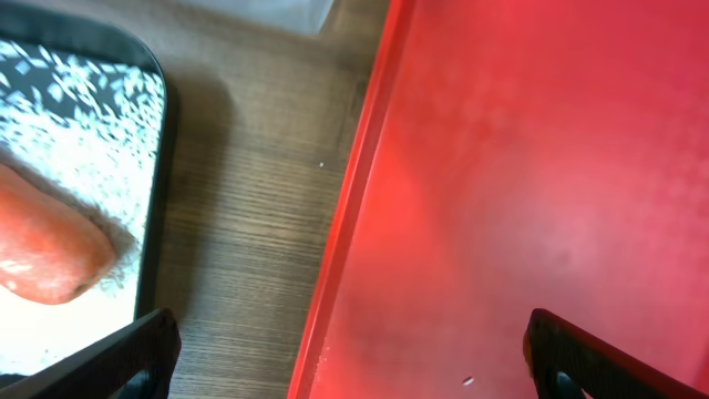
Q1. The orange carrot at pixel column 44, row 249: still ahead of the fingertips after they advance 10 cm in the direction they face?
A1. No.

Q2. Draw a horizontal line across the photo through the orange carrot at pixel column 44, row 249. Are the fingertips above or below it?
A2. Below.

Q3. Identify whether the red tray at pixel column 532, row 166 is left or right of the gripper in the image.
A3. right

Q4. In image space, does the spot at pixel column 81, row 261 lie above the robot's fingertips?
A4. Yes.

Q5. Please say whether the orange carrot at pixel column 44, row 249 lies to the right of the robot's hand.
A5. No.

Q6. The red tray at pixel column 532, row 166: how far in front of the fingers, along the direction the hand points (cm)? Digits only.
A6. 13.0

